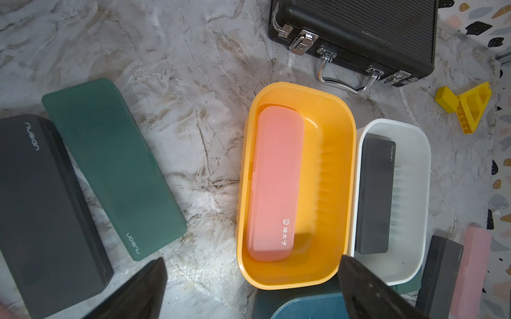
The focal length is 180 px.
end-effector offset to the green case seen at (87, 110) (mm) ... 183 left, then 51 up, then 141 forward
Euclidean distance to the pink pencil case seen at (279, 133) from fingertips (mm) ... 202
gripper tip distance to the black case seen at (52, 248) (mm) ... 234
hand lateral shift for the yellow tub seen at (323, 215) (mm) ... 118 right
forward reach from fingertips to the yellow tub seen at (323, 215) (mm) ... 167
